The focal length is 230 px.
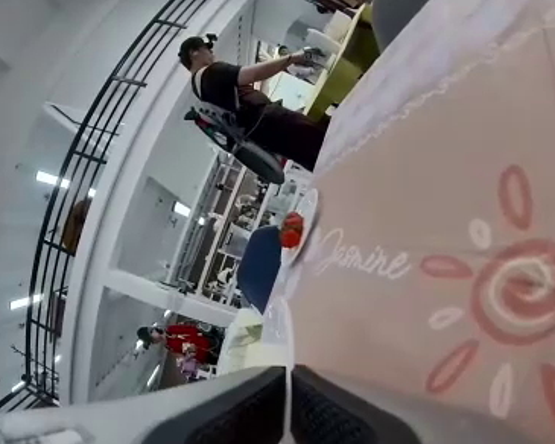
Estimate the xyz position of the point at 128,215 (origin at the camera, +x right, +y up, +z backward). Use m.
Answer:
(-1.900, 0.122, -2.687)

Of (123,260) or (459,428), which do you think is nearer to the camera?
(459,428)

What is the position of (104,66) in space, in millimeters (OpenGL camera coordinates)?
(-2709, 2508, -2842)

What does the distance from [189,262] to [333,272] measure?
10.538 ft

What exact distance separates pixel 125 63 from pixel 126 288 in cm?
334.7

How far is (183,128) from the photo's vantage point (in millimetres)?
3405

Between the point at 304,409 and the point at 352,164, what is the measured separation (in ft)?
0.907

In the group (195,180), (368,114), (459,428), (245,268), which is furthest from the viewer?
(195,180)

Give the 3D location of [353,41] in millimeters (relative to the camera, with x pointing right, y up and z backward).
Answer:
(440, 1101, -1185)

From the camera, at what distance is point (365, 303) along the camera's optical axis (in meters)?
0.157

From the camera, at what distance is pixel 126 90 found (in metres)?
2.917

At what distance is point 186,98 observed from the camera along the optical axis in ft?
10.060

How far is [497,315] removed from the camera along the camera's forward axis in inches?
2.55

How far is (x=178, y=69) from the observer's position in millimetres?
2881

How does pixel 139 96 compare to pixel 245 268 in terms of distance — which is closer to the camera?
pixel 245 268

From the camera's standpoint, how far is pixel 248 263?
93.8 centimetres

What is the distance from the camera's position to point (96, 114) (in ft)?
9.298

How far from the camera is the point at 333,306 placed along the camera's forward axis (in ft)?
0.654

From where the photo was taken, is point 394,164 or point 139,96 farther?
point 139,96

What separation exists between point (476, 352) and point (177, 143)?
3.959m

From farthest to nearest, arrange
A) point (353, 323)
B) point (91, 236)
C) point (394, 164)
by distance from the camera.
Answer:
1. point (91, 236)
2. point (394, 164)
3. point (353, 323)

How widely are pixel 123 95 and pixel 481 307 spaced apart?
417.2cm

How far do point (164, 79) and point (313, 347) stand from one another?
12.135 feet
